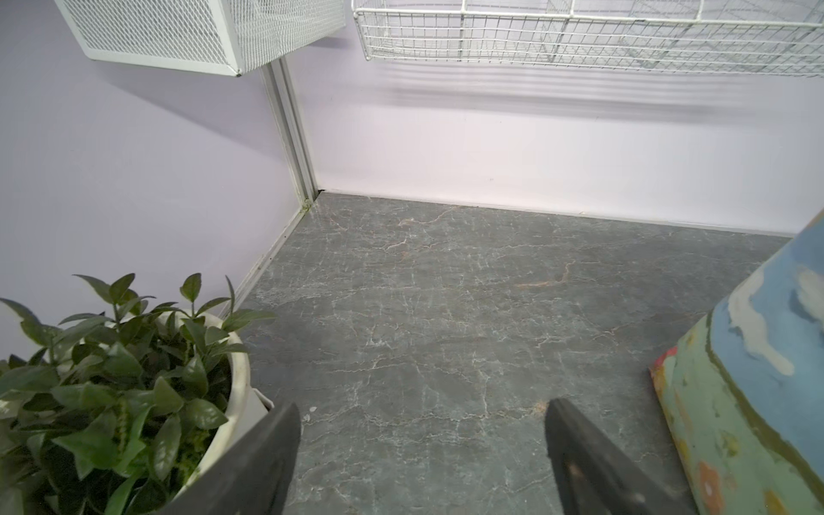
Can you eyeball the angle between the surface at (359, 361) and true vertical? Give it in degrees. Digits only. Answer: 90
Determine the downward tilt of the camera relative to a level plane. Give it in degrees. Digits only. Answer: 44
